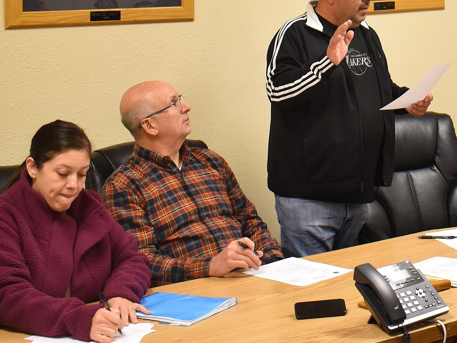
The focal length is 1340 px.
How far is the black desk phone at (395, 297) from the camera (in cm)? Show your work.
Edge pixels: (362, 264), (399, 331)
Actual size parallel to the image plane ≈ 26.7 cm
Apparent size = √((399 − 362)² + (331 − 264)²) = 77 px
Distance = focal length × actual size ÷ apparent size = 1340 × 26.7 ÷ 77 = 464.6 cm
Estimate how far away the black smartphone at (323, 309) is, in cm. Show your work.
Edge pixels: (294, 311), (346, 307)
Actual size parallel to the image plane ≈ 18.3 cm
Apparent size = √((346 − 294)² + (311 − 307)²) = 52 px
Distance = focal length × actual size ÷ apparent size = 1340 × 18.3 ÷ 52 = 471.6 cm
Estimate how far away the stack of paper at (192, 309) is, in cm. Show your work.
Edge pixels: (142, 298), (235, 305)
Actual size parallel to the image plane ≈ 33.6 cm
Apparent size = √((235 − 142)² + (305 − 298)²) = 93 px
Distance = focal length × actual size ÷ apparent size = 1340 × 33.6 ÷ 93 = 484.1 cm
